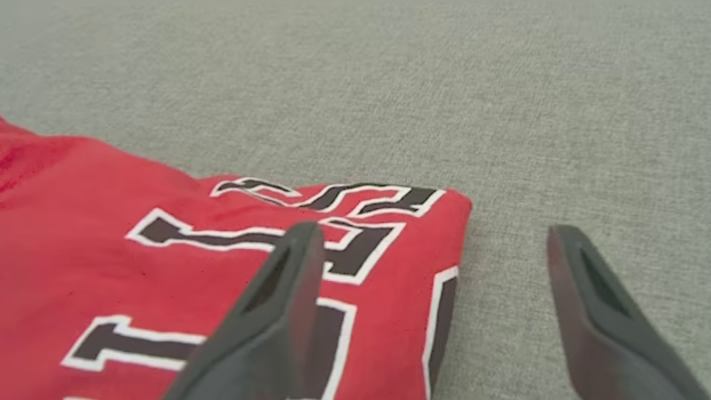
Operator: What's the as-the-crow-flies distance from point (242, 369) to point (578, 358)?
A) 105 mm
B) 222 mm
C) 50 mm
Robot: C
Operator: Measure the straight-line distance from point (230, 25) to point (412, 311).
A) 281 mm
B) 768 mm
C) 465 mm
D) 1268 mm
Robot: A
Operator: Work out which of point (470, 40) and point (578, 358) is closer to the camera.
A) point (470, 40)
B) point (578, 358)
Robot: B
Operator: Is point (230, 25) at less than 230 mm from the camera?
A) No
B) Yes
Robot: A
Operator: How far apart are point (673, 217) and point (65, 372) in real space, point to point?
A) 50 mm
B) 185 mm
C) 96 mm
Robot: B
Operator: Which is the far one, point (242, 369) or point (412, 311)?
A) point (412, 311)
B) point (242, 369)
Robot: A
